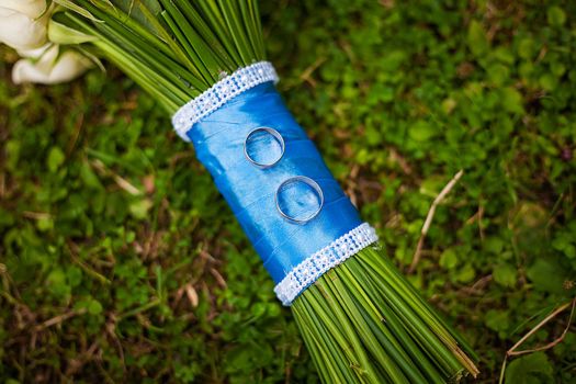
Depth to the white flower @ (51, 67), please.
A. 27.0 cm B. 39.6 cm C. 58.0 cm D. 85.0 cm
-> B.
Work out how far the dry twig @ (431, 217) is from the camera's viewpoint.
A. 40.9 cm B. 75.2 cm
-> A.
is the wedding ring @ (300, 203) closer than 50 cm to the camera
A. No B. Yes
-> B.
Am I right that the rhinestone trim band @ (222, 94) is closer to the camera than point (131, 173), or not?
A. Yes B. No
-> A.
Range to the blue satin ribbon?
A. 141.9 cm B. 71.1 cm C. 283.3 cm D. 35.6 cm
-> D.
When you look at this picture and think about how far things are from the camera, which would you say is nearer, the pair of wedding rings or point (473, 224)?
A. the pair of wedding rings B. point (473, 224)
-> A.
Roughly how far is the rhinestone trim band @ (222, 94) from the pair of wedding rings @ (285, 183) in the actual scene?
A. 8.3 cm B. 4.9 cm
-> B.
